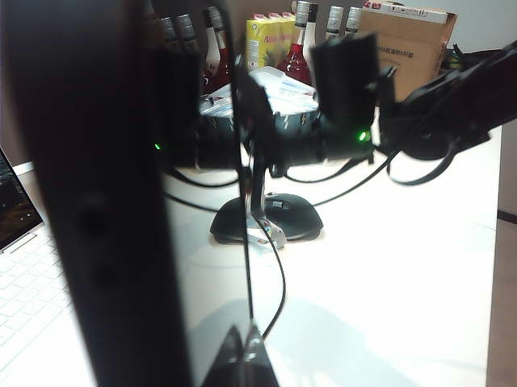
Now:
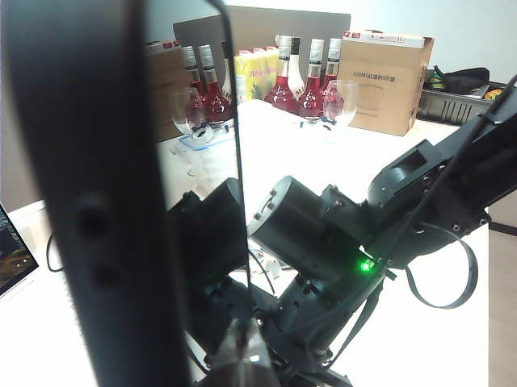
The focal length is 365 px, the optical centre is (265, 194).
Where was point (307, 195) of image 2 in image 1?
moved
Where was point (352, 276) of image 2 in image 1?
moved
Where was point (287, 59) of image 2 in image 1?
[304, 26]
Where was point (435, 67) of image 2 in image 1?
[455, 46]
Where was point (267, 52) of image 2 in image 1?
[283, 17]
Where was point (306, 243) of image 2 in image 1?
moved
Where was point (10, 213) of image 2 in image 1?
[14, 166]
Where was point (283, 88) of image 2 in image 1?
[298, 56]
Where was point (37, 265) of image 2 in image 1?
[41, 220]
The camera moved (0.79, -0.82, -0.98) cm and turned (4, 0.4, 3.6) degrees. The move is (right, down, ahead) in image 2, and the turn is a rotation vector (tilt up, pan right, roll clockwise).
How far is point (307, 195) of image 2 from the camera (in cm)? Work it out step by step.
Match in image 1: it moved, so can't triangulate
Depth ≈ 26.3 cm
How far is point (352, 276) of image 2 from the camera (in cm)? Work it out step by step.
Match in image 1: it moved, so can't triangulate
Depth ≈ 26.7 cm
